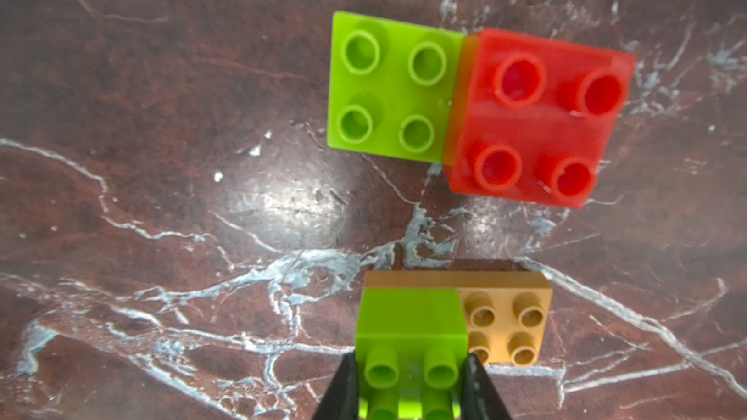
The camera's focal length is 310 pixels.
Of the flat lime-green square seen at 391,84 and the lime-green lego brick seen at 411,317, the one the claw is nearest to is the lime-green lego brick.
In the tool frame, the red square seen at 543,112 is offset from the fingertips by 1 inch right, 3 inches up and 0 inches forward.
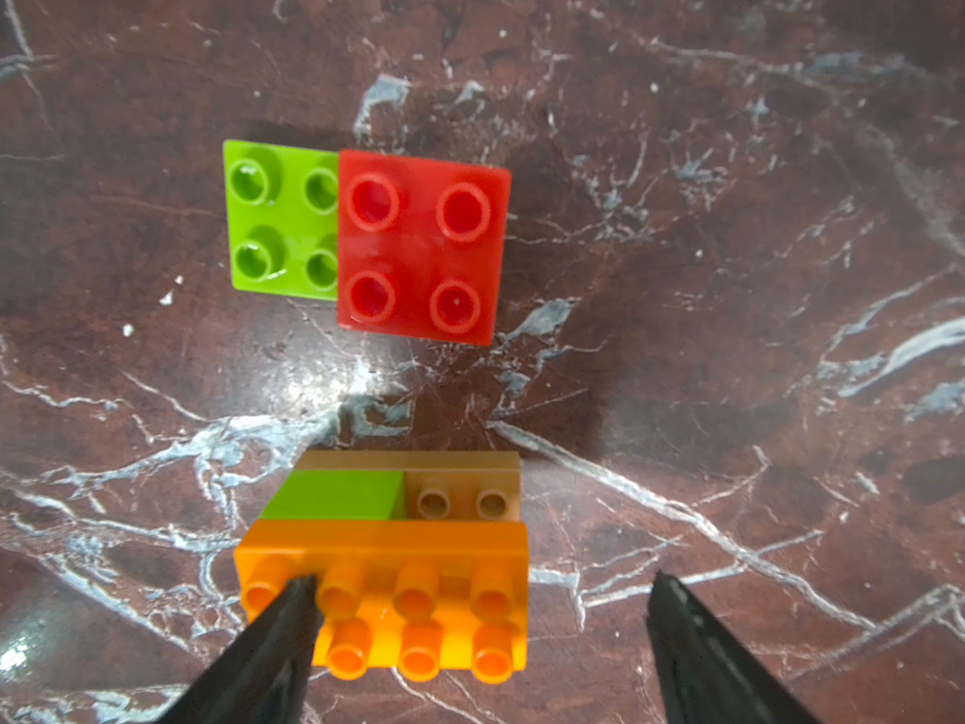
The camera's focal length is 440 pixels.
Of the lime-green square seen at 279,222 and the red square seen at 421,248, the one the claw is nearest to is the red square.
